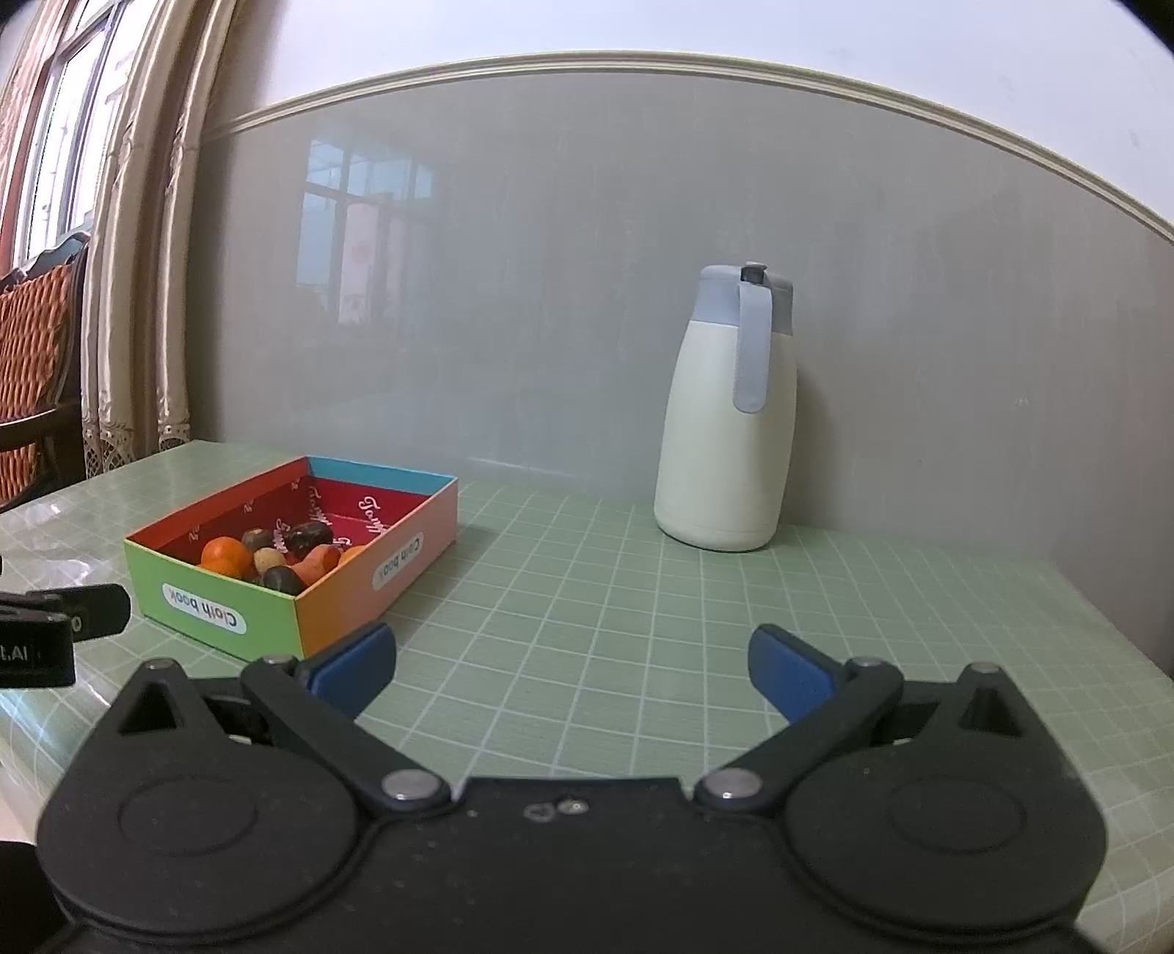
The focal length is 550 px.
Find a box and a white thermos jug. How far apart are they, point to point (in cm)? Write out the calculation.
Box: pixel (303, 488), depth ≈ 48.4 cm
White thermos jug: pixel (731, 395), depth ≈ 45.7 cm
Offset across the image ≈ 40.7 cm
Depth offset = 48.4 − 45.7 = 2.7 cm
Total distance = √(offset across the image² + depth offset²) = √(40.7² + 2.7²) = 40.8 cm
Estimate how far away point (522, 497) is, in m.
0.602
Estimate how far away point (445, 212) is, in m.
0.600
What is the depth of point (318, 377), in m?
0.700
